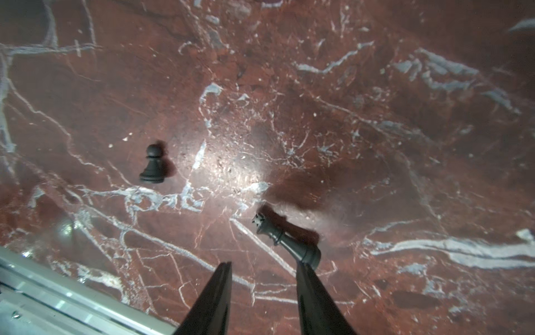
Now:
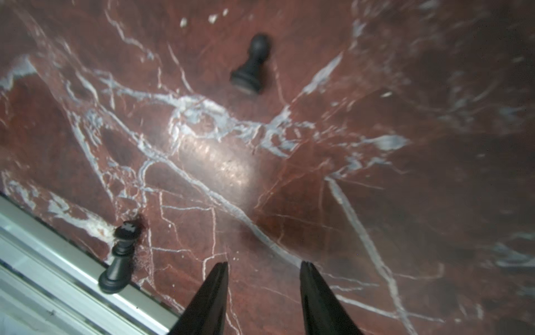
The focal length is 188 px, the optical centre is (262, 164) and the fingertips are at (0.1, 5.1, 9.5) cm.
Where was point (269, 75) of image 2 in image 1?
[169, 163]
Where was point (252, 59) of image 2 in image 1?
[151, 159]
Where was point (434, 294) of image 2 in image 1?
[337, 284]
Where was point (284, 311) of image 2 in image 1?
[243, 315]
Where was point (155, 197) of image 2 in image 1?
[134, 254]
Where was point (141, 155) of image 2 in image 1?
[117, 229]
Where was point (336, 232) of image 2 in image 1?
[252, 253]
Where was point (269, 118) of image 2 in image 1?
[180, 189]
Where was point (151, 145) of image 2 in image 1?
[120, 221]
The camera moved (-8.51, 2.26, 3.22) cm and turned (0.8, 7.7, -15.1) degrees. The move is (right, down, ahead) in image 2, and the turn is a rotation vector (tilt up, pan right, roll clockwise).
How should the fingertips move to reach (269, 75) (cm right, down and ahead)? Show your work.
Same point in image 1: (169, 163)
Lens distortion: small
With the camera's turn undone = (169, 163) rotated by (-0.8, -7.7, 15.1) degrees = (139, 136)
Parallax in x = 139 − 269 = -130 px
Pixels from centre = 139 − 262 = -123 px
Depth = (focal length × move right − pixels from centre × move ahead) ÷ parallax = (188 × (-8.51) − (-123) × 3.22) ÷ (-130) = (-1599.88 − (-396.06)) ÷ (-130) = -1203.82 ÷ (-130) = 9.3 cm
Right of the camera ≈ 0.4 cm
Down from the camera ≈ -4.1 cm
Offset = (right, down, depth) − fingertips = (0.4, -4.1, 9.3) − (0.1, 5.1, 9.5) = (0.3, -9.2, -0.2) cm
Would the fingertips close on that exact spot? no
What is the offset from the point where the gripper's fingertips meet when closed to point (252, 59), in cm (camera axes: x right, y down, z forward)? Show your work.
Same point in image 1: (151, 159)
Lens distortion: small
With the camera's turn undone = (151, 159) rotated by (-0.8, -7.7, 15.1) degrees = (120, 126)
Parallax in x = 120 − 252 = -132 px
Pixels from centre = 120 − 262 = -142 px
Depth = (focal length × move right − pixels from centre × move ahead) ÷ parallax = (188 × (-8.51) − (-142) × 3.22) ÷ (-132) = (-1599.88 − (-457.24)) ÷ (-132) = -1142.64 ÷ (-132) = 8.7 cm
Right of the camera ≈ -0.4 cm
Down from the camera ≈ -4.5 cm
Offset = (right, down, depth) − fingertips = (-0.4, -4.5, 8.7) − (0.1, 5.1, 9.5) = (-0.5, -9.6, -0.8) cm
Would the fingertips close on that exact spot? no
